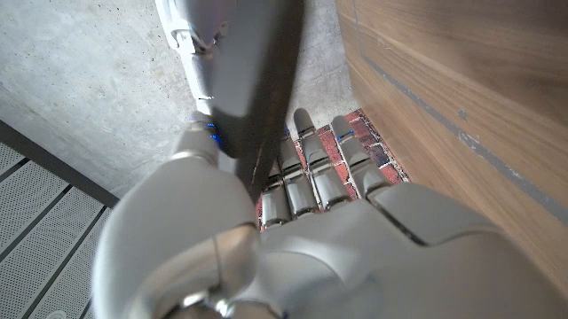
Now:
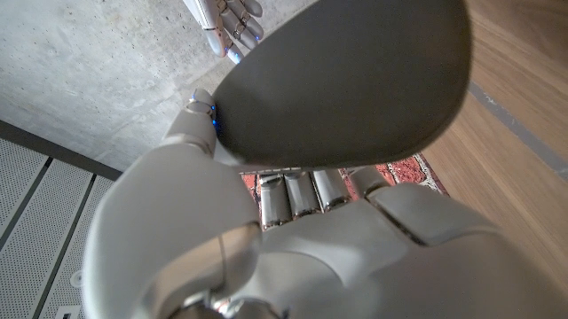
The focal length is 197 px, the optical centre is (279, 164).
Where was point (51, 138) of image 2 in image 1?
[77, 167]
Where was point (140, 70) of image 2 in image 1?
[170, 116]
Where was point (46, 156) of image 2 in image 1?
[67, 183]
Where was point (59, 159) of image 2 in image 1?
[77, 187]
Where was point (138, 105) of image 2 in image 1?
[161, 146]
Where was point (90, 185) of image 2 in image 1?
[97, 217]
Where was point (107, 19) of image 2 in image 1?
[152, 73]
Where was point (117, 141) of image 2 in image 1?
[134, 176]
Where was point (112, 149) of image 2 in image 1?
[128, 183]
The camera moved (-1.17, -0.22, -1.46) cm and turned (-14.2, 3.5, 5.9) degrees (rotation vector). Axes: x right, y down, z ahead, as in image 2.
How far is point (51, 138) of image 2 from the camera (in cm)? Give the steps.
In image 1: (77, 167)
Lens distortion: small
With the camera's turn undone = (77, 167) rotated by (14.2, -3.5, -5.9) degrees = (46, 139)
Disparity in x = 46 − 51 = -5 px, too small to triangulate
Estimated depth ≈ 107.4 cm
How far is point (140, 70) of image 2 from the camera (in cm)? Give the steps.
In image 1: (170, 116)
Lens distortion: small, but non-square pixels can throw off triangulation
Estimated depth ≈ 87.0 cm
